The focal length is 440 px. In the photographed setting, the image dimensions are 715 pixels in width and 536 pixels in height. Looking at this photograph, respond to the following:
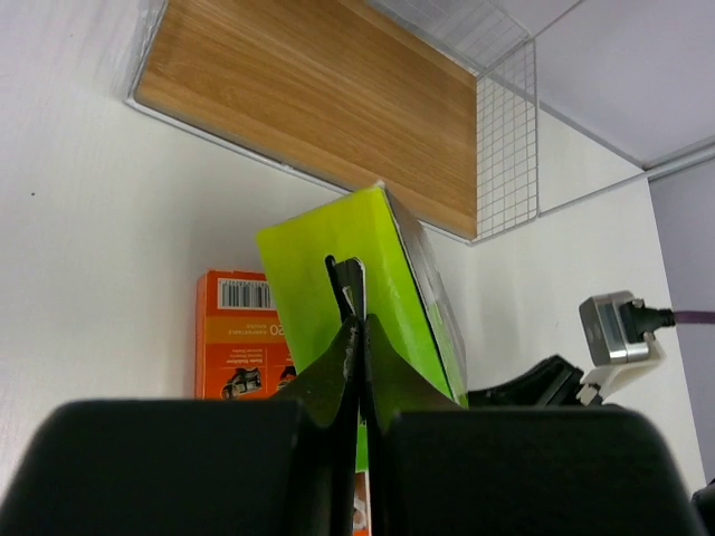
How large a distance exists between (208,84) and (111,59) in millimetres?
58

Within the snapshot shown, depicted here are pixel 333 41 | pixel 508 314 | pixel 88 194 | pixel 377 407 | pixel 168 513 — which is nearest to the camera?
pixel 168 513

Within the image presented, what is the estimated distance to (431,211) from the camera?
0.381 meters

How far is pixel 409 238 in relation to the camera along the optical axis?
16.4cm

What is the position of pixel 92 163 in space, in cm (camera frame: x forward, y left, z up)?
(25.1, 15.7, 6.2)

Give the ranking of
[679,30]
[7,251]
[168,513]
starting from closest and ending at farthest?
[168,513]
[7,251]
[679,30]

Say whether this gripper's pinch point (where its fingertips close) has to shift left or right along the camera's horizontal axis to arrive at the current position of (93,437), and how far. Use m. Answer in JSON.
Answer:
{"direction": "left", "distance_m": 0.018}

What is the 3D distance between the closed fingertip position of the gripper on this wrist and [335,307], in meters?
0.010

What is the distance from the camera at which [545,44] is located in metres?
0.491

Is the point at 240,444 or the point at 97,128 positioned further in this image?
the point at 97,128

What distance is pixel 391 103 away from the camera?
38.4 cm

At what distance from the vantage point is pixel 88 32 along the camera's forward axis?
0.268 m

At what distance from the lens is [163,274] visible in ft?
0.846

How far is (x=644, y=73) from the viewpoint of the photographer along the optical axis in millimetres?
532

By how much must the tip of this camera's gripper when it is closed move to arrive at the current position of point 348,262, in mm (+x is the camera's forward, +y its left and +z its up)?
(1, 4, 21)

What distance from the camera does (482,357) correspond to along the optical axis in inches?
15.24

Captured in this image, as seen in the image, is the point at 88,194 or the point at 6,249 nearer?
the point at 6,249

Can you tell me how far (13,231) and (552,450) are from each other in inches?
10.81

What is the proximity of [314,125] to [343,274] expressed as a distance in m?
0.215

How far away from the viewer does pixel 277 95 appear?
0.320 meters

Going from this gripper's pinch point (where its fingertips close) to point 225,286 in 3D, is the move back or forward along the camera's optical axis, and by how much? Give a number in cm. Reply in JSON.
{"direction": "forward", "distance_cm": 10.4}

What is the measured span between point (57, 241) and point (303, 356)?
168 millimetres

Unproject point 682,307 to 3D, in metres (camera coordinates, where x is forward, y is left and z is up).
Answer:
(0.668, -0.491, -0.059)

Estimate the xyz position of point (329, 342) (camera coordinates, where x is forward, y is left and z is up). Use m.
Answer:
(0.153, 0.012, -0.025)

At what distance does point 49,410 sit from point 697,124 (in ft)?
2.646

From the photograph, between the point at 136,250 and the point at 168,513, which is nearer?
the point at 168,513
